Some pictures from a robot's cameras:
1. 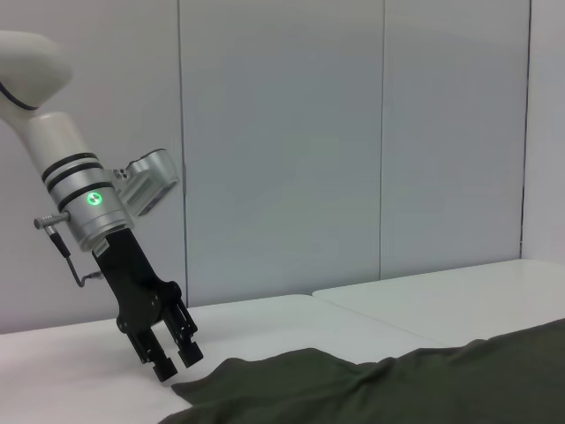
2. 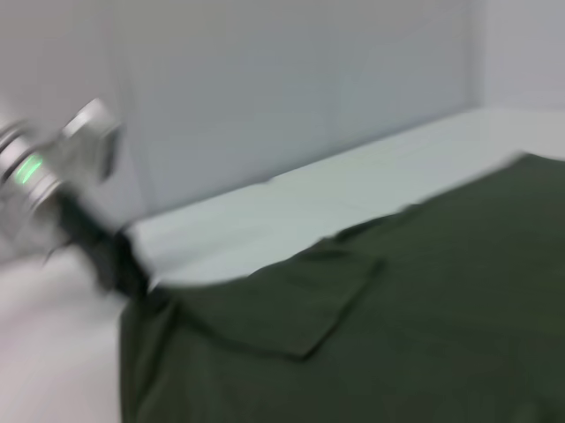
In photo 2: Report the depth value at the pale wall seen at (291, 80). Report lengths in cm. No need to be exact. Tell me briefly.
Around 103 centimetres.
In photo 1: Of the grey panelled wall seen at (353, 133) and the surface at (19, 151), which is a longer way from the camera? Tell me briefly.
The grey panelled wall seen at (353, 133).
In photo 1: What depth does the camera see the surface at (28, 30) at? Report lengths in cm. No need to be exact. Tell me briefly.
Approximately 74 centimetres.
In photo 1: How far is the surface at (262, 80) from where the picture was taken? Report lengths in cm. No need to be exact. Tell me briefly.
Approximately 91 centimetres.
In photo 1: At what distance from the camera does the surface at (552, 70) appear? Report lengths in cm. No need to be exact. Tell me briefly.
Roughly 119 centimetres.
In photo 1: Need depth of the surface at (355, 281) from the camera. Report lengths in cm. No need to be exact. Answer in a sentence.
That's 105 centimetres.
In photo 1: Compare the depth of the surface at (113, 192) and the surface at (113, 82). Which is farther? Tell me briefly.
the surface at (113, 82)
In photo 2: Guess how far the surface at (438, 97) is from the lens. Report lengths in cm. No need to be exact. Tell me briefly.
125 centimetres from the camera.
